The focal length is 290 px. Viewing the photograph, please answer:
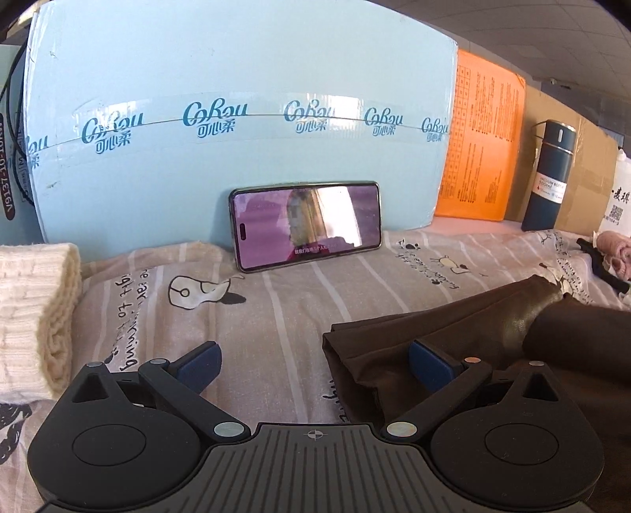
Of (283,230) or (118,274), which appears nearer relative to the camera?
(118,274)

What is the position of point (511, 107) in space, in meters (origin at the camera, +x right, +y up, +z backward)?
(0.333, 0.281, -0.365)

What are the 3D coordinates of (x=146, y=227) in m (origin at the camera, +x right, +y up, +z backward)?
(-0.146, 0.038, -0.220)

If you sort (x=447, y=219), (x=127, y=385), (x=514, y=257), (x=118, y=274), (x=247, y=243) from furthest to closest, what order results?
(x=447, y=219)
(x=514, y=257)
(x=247, y=243)
(x=118, y=274)
(x=127, y=385)

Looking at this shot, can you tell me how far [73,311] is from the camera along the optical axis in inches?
6.21

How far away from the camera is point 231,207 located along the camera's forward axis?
24.2 centimetres

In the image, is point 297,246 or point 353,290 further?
point 297,246

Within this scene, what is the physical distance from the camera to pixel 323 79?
0.229 metres

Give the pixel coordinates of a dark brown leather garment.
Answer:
[453,327]

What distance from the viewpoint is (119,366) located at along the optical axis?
0.429 feet

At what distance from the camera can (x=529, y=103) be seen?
0.365m

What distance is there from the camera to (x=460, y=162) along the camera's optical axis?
0.412m

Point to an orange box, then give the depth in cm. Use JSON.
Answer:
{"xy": [480, 145], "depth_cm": 39.9}

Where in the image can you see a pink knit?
(615, 252)

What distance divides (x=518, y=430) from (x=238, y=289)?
0.198 m

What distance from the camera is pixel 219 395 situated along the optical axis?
13.7 centimetres

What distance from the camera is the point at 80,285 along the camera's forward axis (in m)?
0.164

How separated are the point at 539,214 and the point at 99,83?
2.071 ft

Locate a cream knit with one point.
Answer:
[35, 315]

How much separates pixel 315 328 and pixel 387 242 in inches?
7.14

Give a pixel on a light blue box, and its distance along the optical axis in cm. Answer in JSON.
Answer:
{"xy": [236, 118], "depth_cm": 21.4}

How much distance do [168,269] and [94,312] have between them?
7.0 centimetres

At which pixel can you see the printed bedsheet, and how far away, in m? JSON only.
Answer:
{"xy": [299, 299], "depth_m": 0.212}
